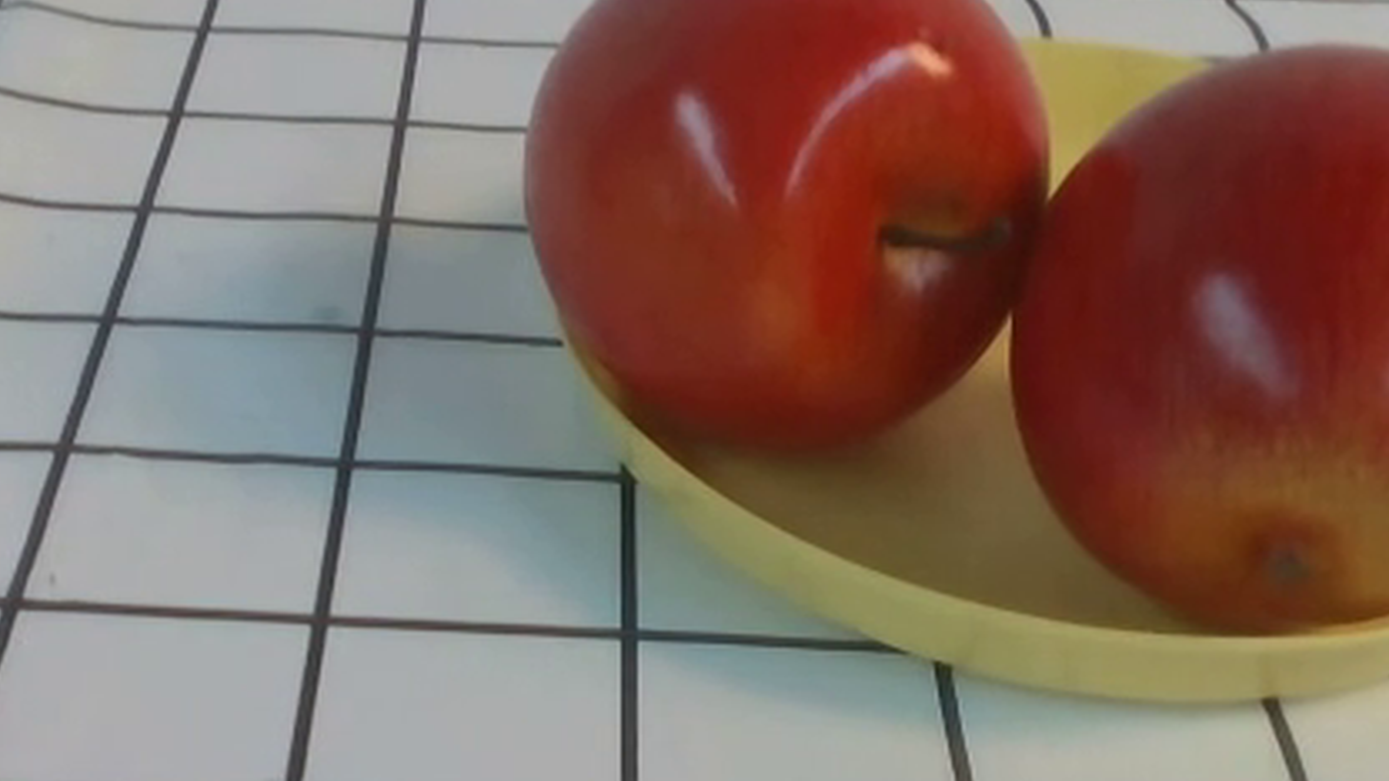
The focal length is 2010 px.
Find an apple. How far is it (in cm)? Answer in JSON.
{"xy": [786, 158], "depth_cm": 29.3}
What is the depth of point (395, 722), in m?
0.305
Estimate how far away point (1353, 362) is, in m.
0.266
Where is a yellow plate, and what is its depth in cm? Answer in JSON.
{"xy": [926, 542], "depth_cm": 33.3}
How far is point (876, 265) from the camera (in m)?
0.302
